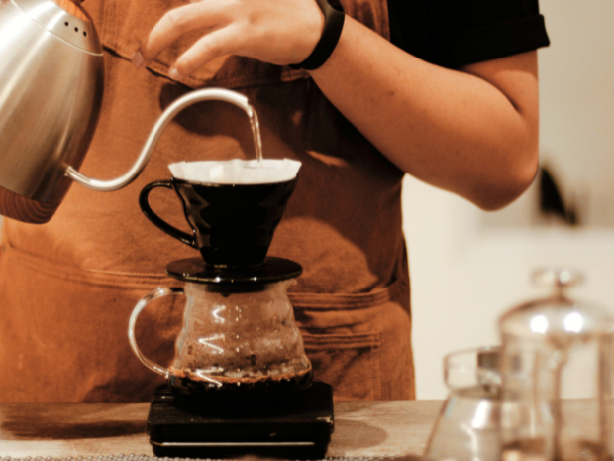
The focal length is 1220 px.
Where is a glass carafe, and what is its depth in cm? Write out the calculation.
Location: (232, 339)
Edge pixels: (129, 327), (303, 349)
Span in pixels = sqrt((303 - 129)^2 + (349 - 327)^2) = 175 px
True span ≈ 13.9 cm
Distance = focal length * true span / span in pixels = 1220 * 13.9 / 175 = 96.9 cm
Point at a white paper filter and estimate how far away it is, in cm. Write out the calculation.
Location: (237, 171)
Edge pixels: (170, 171), (299, 169)
Span in pixels = sqrt((299 - 170)^2 + (171 - 169)^2) = 129 px
True span ≈ 10.5 cm
Distance = focal length * true span / span in pixels = 1220 * 10.5 / 129 = 99.3 cm
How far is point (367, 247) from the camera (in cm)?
120.2
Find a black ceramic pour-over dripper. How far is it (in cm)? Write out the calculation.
Location: (226, 217)
Edge pixels: (139, 205), (277, 223)
Span in pixels = sqrt((277 - 139)^2 + (223 - 205)^2) = 139 px
True span ≈ 11.0 cm
Distance = focal length * true span / span in pixels = 1220 * 11.0 / 139 = 96.5 cm
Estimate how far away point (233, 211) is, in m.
0.944
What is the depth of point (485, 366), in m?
0.829
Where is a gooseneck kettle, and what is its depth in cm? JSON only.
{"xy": [18, 101], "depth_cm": 95.4}
